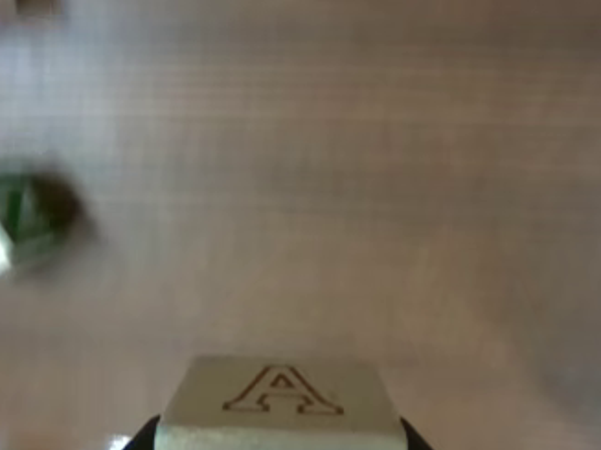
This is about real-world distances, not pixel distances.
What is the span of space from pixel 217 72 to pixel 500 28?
8.5cm

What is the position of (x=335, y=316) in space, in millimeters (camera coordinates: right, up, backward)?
(11, -30, -196)

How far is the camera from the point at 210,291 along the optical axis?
7.88 inches

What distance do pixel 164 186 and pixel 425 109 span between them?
0.283 feet

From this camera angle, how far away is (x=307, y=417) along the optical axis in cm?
8.0

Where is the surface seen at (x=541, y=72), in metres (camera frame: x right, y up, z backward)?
(0.069, 0.044, -0.173)

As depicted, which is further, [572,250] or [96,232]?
[96,232]

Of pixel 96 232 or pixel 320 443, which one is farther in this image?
pixel 96 232

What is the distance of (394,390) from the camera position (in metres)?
0.198

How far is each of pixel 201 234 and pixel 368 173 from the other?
5.8 cm

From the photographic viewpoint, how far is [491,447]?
0.646 ft

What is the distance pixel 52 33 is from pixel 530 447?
205mm

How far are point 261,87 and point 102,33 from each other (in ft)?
0.180

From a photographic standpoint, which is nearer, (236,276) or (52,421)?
(236,276)

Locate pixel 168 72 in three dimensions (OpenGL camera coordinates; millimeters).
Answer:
(-42, 48, -188)

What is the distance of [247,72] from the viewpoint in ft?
0.605

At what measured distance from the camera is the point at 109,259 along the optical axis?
0.666ft

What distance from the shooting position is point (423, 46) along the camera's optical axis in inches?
6.92

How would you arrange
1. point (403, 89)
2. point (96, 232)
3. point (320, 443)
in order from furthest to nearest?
point (96, 232), point (403, 89), point (320, 443)

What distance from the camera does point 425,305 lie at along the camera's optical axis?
0.191m

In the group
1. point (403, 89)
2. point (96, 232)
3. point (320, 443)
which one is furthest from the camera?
point (96, 232)

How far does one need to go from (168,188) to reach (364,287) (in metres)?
0.072

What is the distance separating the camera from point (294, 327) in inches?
7.81
